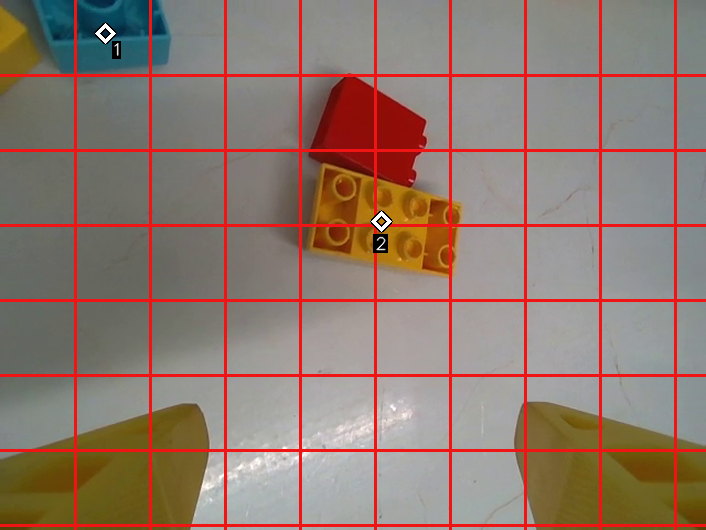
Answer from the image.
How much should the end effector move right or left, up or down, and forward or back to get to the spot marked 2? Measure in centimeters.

0.8 cm to the right; 1.6 cm up; 8.5 cm forward

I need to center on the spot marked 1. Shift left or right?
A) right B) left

B

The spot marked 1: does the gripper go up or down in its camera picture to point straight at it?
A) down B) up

B

